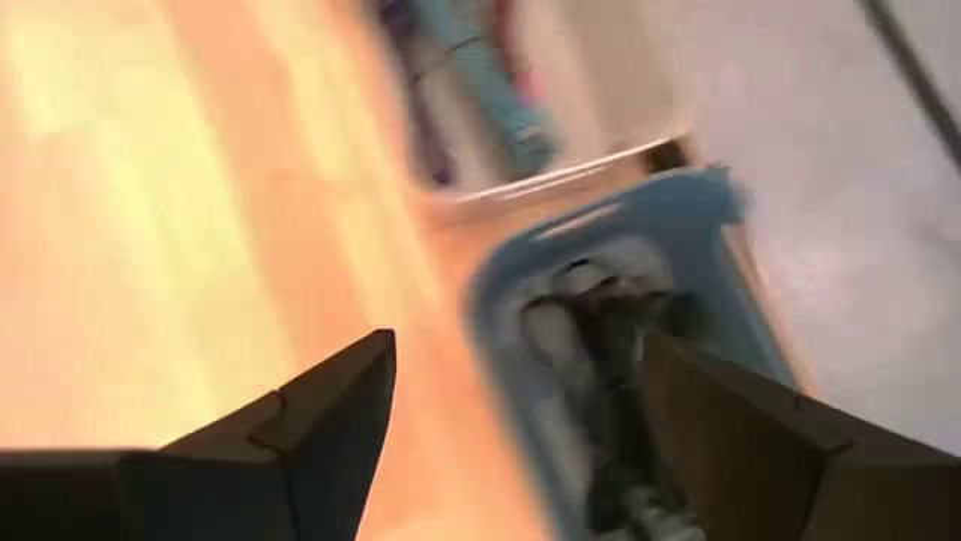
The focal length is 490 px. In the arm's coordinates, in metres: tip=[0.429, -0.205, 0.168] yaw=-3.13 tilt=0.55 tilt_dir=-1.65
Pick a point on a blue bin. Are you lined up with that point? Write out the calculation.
Blue bin: at (668, 215)
Spot straight below the gripper: (479, 357)
Error right in the picture ≈ 0.095 m
Error up in the picture ≈ 0.072 m
Picture right, in the arm's axes = (cos(yaw), sin(yaw)) = (cos(-3.13), sin(-3.13)) = (-1.000, -0.012)
Picture up, in the arm's axes = (-sin(yaw), cos(yaw)) = (0.012, -1.000)
Move = error right × picture right + error up × picture up = 0.095 × (-1.000, -0.012) + 0.072 × (0.012, -1.000) = (-0.094, -0.073) m
Target = tip + move = (0.429, -0.205) + (-0.094, -0.073) = (0.335, -0.278) m
Length of the move = √((-0.094)² + (-0.073)²) = 0.119 m
Lined up (within 0.02 m)? 0.119 ≥ 0.02, so no
